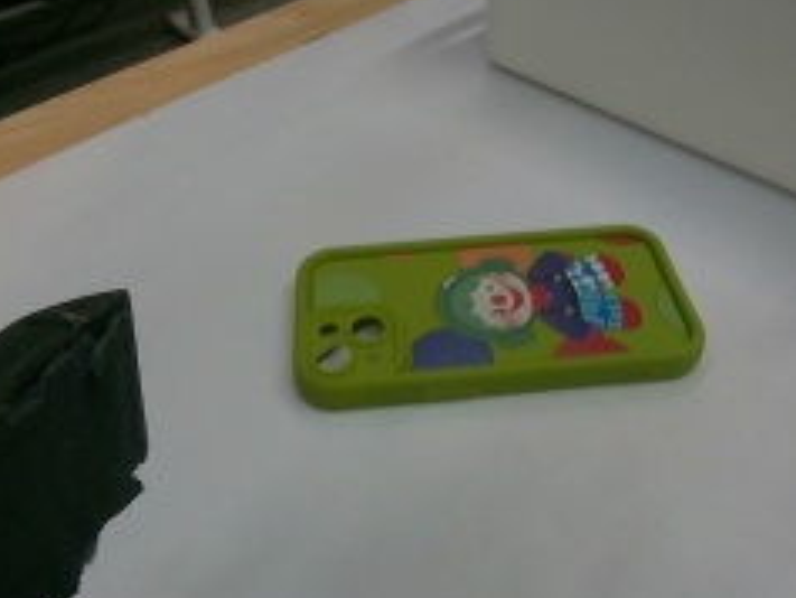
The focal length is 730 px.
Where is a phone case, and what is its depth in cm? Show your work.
Position in the image: (532, 310)
Edge pixels: (298, 332), (686, 296)
Span in pixels = √((686 - 298)² + (332 - 296)²) = 390 px
Physical span ≈ 14.8 cm
Distance from the camera = focal length · physical span / span in pixels = 730 · 14.8 / 390 = 27.7 cm
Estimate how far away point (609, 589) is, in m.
0.213
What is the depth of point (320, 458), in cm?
24.5
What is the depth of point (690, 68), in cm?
34.0
